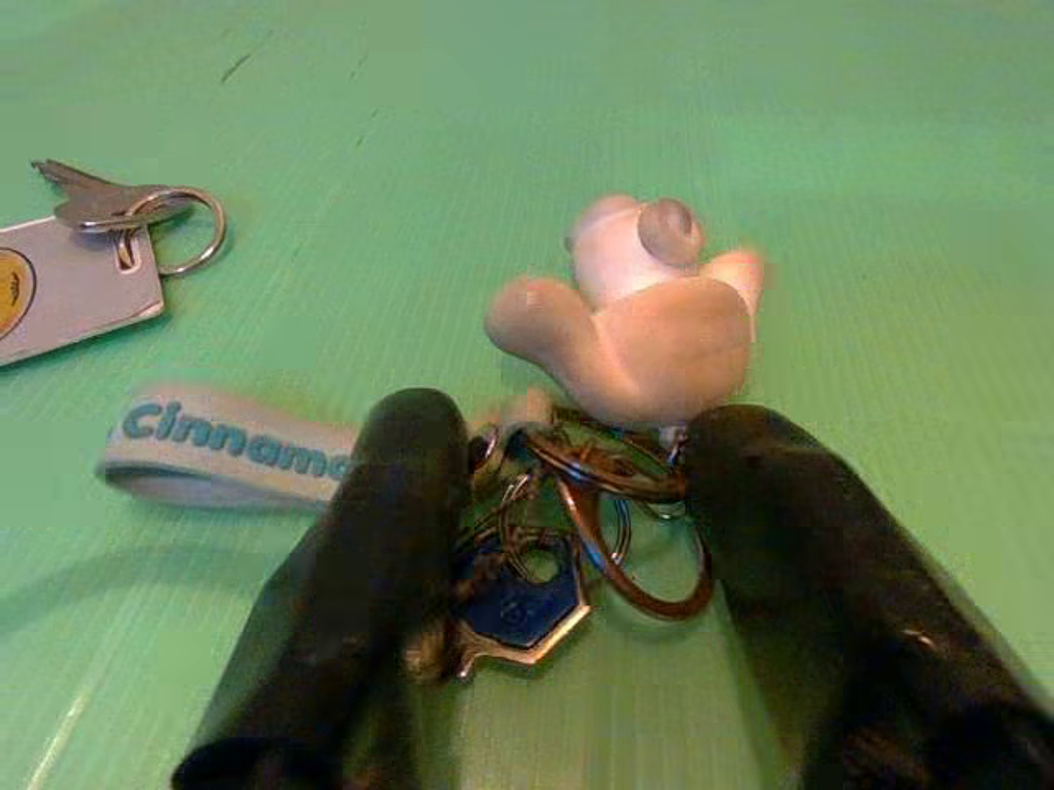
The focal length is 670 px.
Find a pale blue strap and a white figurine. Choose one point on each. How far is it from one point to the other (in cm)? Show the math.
Pale blue strap: at (216, 446), depth ≈ 9.7 cm
White figurine: at (643, 321), depth ≈ 9.2 cm
Gap in the image plane ≈ 6.4 cm
Depth gap = 9.7 - 9.2 = 0.5 cm
Total distance = √(gap in the image plane² + depth gap²) = √(6.4² + 0.5²) = 6.4 cm
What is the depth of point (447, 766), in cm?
7.8
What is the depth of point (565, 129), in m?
0.170
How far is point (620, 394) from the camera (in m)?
0.092
